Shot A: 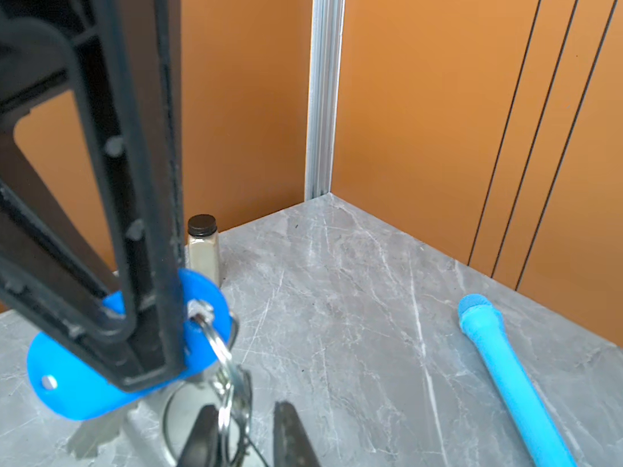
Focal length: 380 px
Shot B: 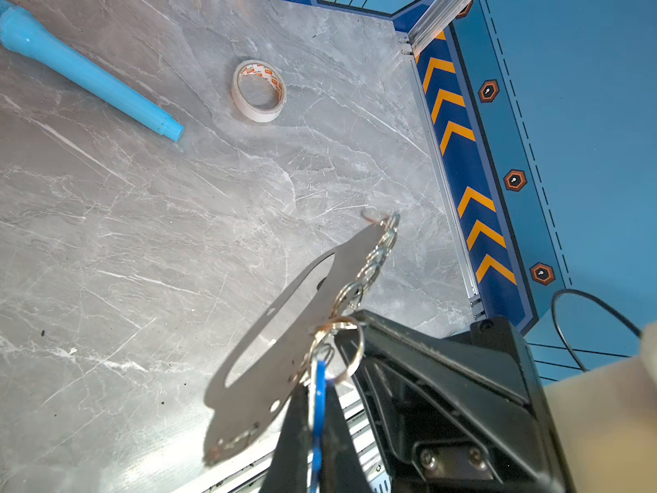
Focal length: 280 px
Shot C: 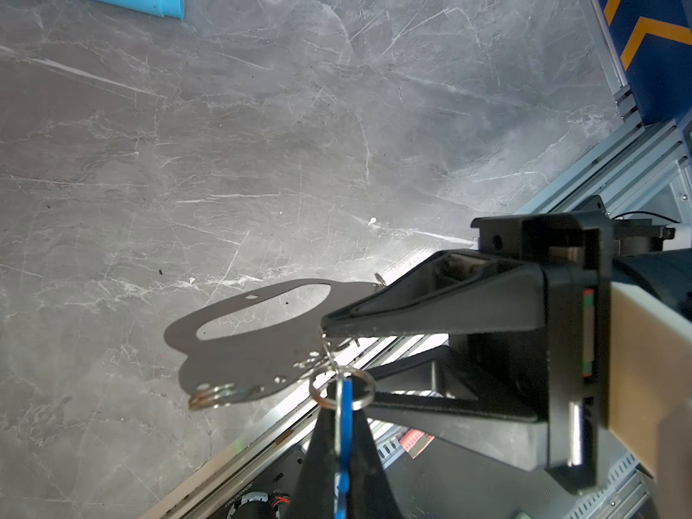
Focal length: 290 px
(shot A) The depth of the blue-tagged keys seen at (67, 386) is 8.1 cm.
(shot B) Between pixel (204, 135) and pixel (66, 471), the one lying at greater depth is pixel (204, 135).
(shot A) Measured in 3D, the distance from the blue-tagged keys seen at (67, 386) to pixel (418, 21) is 67.7 cm.
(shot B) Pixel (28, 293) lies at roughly 30.6 cm from the camera.
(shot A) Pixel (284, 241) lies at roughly 71.5 cm from the camera.
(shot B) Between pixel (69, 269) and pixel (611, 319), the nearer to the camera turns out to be pixel (69, 269).
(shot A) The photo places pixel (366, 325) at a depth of 55.9 cm.
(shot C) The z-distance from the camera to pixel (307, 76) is 37.5 cm.
